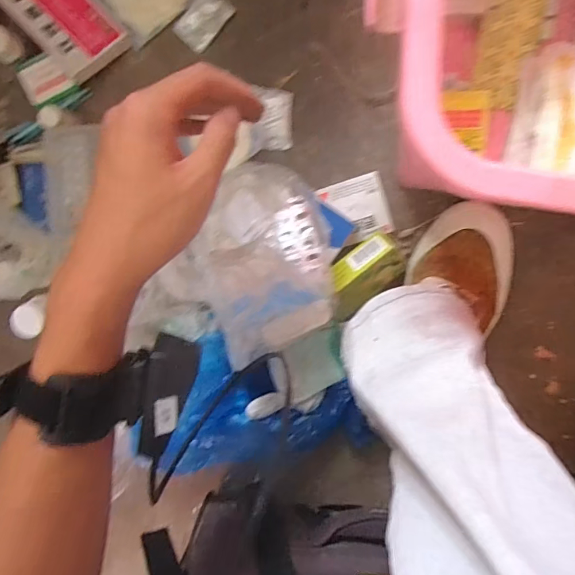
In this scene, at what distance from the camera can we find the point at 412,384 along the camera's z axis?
311mm

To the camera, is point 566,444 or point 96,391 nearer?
point 96,391

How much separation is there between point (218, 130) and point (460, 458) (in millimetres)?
223

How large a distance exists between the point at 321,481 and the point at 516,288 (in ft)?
1.063

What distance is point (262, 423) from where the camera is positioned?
0.511 m

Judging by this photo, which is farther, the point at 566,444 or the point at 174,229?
the point at 566,444

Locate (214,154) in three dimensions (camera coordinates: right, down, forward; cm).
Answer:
(-4.0, -7.3, 23.8)

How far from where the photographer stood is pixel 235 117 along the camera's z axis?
0.261 metres

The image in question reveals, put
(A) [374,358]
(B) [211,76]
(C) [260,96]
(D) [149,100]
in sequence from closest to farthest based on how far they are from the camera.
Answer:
(D) [149,100]
(B) [211,76]
(A) [374,358]
(C) [260,96]

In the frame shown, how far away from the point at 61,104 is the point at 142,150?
1.133 feet

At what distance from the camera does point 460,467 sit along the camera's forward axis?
235 millimetres

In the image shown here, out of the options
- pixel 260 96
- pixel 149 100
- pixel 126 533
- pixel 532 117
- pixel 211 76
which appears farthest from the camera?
pixel 126 533

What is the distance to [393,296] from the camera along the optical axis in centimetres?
39.8

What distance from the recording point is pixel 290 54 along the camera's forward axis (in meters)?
0.489

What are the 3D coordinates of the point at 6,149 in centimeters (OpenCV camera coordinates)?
(-33.5, -16.5, 51.1)

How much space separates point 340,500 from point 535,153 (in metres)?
0.440

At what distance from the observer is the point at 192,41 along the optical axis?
0.491 meters

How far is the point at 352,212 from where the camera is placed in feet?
1.615

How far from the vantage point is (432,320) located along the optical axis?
0.361m

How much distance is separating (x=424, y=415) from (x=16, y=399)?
230 millimetres

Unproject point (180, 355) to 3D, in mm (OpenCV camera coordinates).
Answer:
(-64, 41, 267)

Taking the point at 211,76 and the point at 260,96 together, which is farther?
the point at 260,96

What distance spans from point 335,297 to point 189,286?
0.492ft
